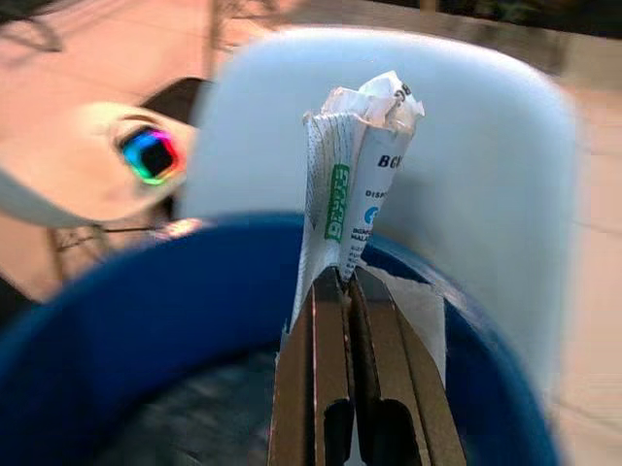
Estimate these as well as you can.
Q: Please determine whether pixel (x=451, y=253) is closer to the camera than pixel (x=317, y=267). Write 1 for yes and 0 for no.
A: 0
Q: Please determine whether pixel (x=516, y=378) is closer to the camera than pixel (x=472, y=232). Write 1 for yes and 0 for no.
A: 1
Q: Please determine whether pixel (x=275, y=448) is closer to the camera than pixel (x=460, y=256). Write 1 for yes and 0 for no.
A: 1
